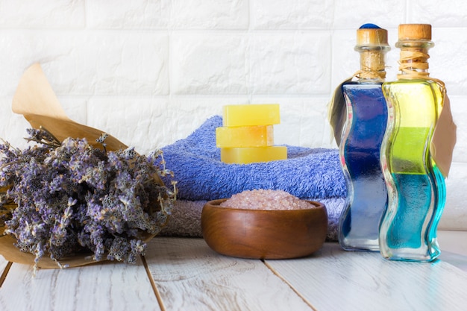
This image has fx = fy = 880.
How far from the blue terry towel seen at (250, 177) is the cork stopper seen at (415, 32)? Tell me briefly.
Estimated: 241 mm.
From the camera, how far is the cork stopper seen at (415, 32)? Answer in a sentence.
Its depth is about 844 mm.
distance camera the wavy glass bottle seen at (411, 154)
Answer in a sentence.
It's about 865 mm away.
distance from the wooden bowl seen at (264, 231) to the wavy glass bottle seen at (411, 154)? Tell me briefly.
About 163 mm apart.
